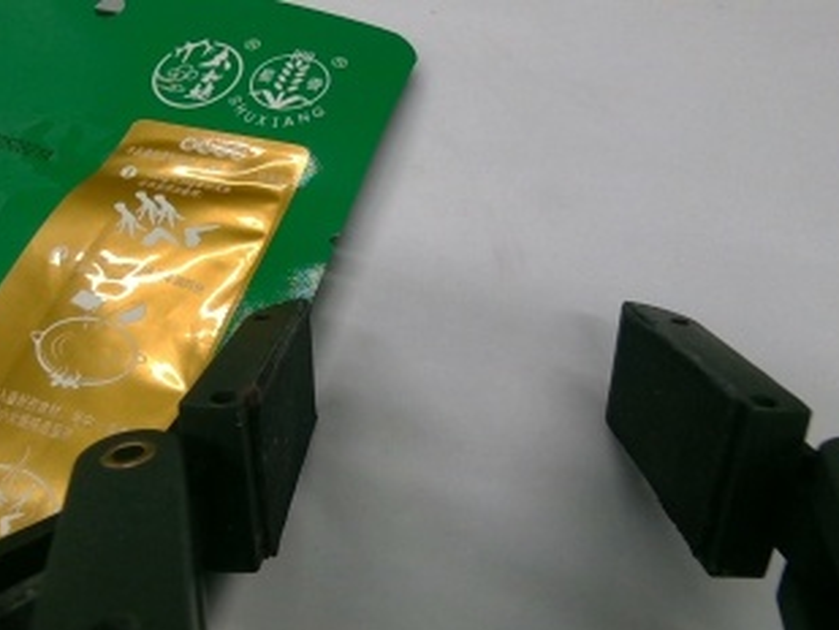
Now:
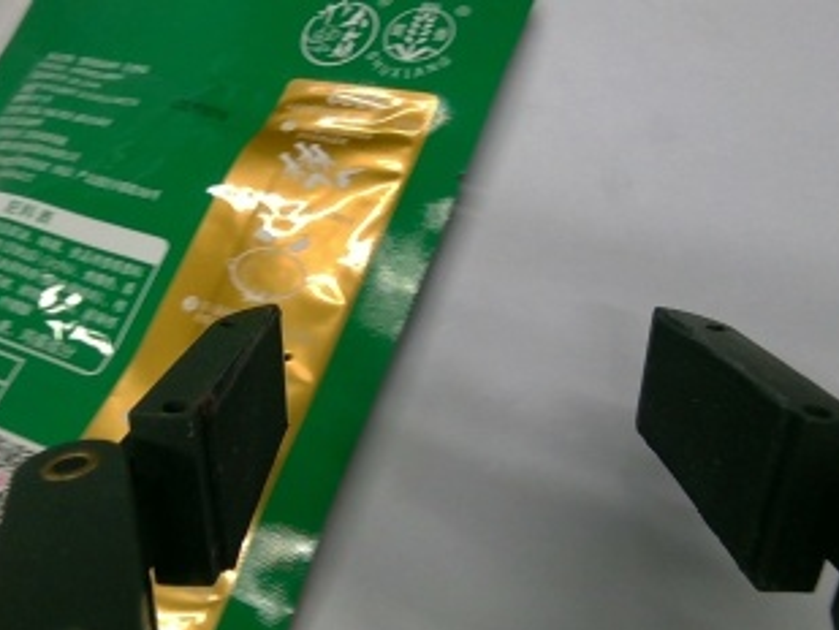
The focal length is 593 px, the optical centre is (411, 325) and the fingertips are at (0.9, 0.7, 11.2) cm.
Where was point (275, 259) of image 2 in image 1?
[97, 333]
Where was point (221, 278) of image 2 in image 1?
[20, 356]
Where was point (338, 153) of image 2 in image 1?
[188, 206]
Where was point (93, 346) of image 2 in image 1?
out of view
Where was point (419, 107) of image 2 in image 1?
[288, 159]
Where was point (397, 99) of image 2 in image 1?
[263, 149]
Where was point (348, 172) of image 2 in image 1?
[200, 228]
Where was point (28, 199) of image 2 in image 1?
out of view
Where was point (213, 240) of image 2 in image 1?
[14, 306]
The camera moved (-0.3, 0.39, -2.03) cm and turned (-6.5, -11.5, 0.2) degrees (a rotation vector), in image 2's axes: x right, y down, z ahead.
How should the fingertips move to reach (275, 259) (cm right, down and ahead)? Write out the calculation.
Same point in image 1: (97, 333)
Lens distortion: small
With the camera's turn undone = (97, 333) rotated by (6.5, 11.5, -0.2) degrees = (235, 268)
Disparity in x = 235 - 275 = -40 px
Pixels from centre = 235 - 411 = -176 px
Depth = (focal length × move right - pixels from centre × move ahead) / disparity = (593 × (-0.3) - (-176) × (-2.03)) / (-40) = (-177.9 - 357.28) / (-40) = -535.18 / (-40) = 13.4 cm
Right of the camera = (x - centre x) × depth / focal length = (275 - 411) × 13.4 / 593 = -3.1 cm
Down from the camera = (y - centre y) × depth / focal length = (259 - 325) × 13.4 / 593 = -1.5 cm
Offset = (right, down, depth) - fingertips = (-3.1, -1.5, 13.4) - (0.9, 0.7, 11.2) = (-4.0, -2.2, 2.2) cm
Would closing now pinch that exact spot? no
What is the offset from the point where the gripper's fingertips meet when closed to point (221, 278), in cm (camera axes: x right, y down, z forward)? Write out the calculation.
Same point in image 1: (20, 356)
Lens distortion: small
With the camera's turn undone = (20, 356) rotated by (6.5, 11.5, -0.2) degrees = (173, 290)
Disparity in x = 173 - 221 = -48 px
Pixels from centre = 173 - 411 = -238 px
Depth = (focal length × move right - pixels from centre × move ahead) / disparity = (593 × (-0.3) - (-238) × (-2.03)) / (-48) = (-177.9 - 483.14) / (-48) = -661.04 / (-48) = 13.8 cm
Right of the camera = (x - centre x) × depth / focal length = (221 - 411) × 13.8 / 593 = -4.4 cm
Down from the camera = (y - centre y) × depth / focal length = (278 - 325) × 13.8 / 593 = -1.1 cm
Offset = (right, down, depth) - fingertips = (-4.4, -1.1, 13.8) - (0.9, 0.7, 11.2) = (-5.3, -1.8, 2.6) cm
Would closing now pinch that exact spot? no
